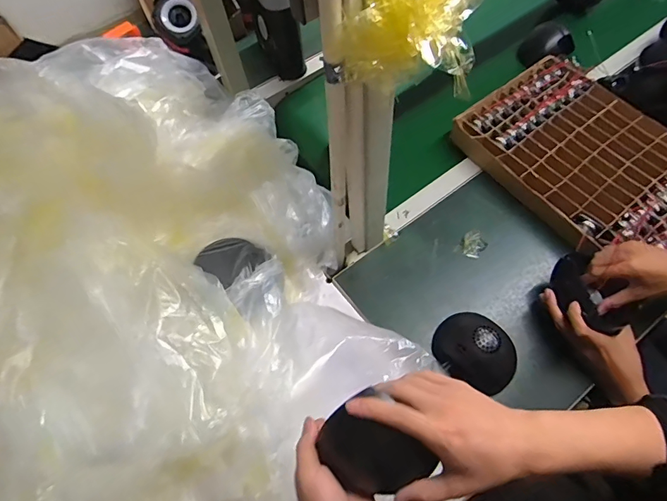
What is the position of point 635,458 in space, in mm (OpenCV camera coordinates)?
(242, 167, 335)

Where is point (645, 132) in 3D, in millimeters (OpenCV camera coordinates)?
(604, -228, 798)

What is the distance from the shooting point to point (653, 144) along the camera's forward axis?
2.581 ft

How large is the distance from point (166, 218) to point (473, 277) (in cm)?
53.5

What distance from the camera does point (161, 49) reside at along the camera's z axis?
2.766ft

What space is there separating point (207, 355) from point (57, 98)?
39.2 cm

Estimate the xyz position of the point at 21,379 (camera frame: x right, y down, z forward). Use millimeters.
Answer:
(-293, 120, 416)

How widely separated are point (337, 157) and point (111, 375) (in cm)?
33.9

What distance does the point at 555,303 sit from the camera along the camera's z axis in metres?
0.653

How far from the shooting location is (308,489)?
365mm

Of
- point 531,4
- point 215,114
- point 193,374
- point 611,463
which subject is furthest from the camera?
point 531,4

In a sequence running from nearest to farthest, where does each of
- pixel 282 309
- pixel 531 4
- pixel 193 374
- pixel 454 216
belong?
pixel 193 374 < pixel 282 309 < pixel 454 216 < pixel 531 4

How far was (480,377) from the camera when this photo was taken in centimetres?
62.8

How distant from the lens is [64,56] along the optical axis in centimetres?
85.5

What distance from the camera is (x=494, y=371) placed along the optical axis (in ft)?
2.076

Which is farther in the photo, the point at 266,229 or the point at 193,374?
the point at 266,229

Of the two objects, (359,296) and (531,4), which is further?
(531,4)

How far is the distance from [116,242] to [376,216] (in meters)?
0.376

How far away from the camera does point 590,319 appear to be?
2.007 feet

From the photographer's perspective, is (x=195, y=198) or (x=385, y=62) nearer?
(x=385, y=62)

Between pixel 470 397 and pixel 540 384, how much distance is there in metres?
0.362

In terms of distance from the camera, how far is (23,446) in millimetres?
411

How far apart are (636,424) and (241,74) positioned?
84.2cm
